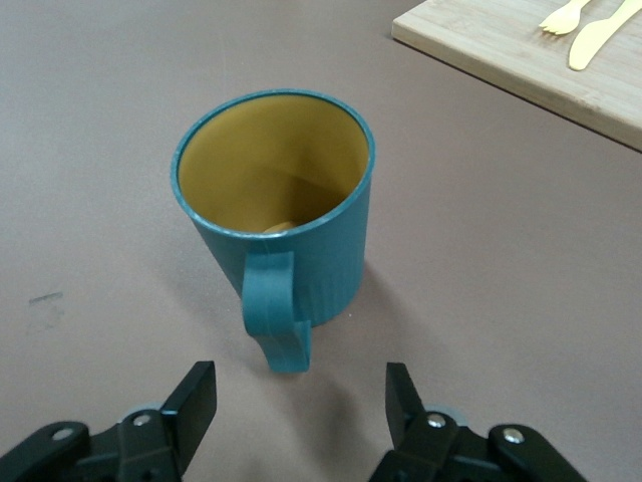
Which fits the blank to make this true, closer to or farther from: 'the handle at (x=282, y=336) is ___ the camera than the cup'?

Closer to

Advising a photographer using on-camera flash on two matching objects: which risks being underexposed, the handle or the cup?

The cup

